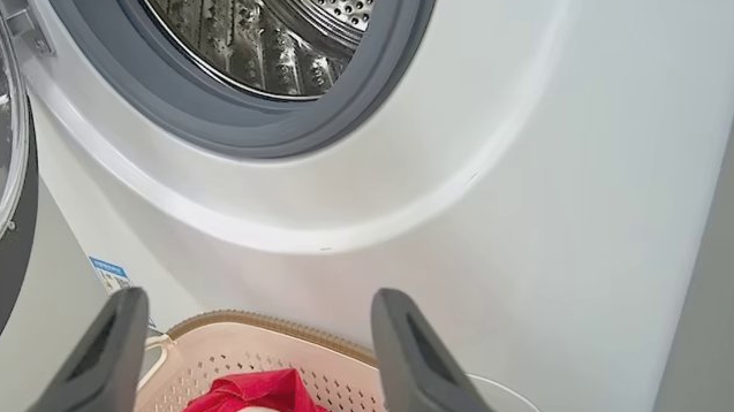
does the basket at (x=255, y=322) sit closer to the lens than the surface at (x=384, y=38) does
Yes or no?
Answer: no
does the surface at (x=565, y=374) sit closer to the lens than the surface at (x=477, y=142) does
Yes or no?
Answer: no
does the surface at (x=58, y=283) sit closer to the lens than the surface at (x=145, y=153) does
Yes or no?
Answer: no
